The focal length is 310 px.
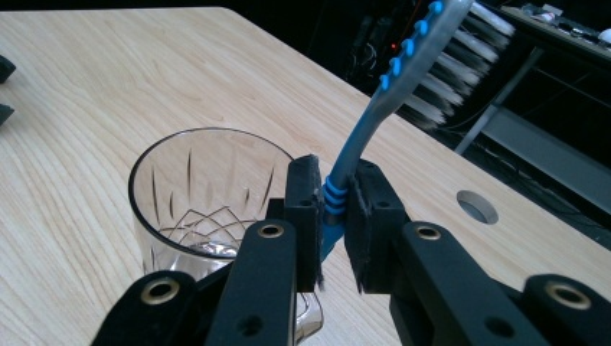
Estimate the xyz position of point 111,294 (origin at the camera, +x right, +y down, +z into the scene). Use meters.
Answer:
(-0.114, 0.072, 0.184)

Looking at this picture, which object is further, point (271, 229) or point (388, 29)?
point (388, 29)

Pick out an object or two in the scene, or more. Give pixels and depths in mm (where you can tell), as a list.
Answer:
- glass (209,198)
- toothbrush (375,108): 82 mm

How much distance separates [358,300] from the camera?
0.742 feet

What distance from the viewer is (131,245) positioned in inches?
8.25

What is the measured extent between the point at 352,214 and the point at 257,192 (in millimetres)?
108

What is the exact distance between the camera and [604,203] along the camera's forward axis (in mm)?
1326

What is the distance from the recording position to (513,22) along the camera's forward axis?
33.02 inches

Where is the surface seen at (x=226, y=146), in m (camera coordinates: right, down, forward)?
(-0.042, -0.015, 0.171)

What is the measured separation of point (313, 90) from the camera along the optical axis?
17.63 inches

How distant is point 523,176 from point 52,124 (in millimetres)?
2158

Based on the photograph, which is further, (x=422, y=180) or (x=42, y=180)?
(x=422, y=180)

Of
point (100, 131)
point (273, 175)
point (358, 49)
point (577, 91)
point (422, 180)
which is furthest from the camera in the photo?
point (358, 49)

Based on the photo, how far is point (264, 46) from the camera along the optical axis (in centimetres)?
50.8

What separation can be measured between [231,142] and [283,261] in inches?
4.65

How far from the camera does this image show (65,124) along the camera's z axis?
27.3cm

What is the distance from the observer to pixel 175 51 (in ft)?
1.376

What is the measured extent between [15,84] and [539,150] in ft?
5.653
